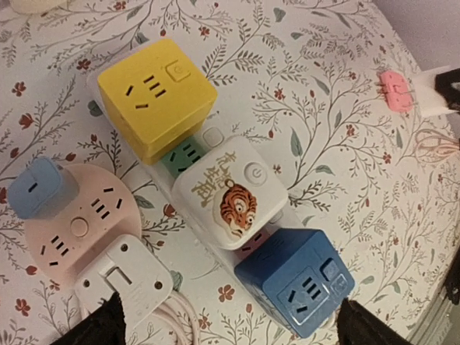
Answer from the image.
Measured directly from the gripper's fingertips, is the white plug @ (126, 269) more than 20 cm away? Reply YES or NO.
NO

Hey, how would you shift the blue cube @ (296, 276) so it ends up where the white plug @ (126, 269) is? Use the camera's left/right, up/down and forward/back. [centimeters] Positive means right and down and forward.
[-11.5, -0.1, +0.7]

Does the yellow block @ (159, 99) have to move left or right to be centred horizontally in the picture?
right

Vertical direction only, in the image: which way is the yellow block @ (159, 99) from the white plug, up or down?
up

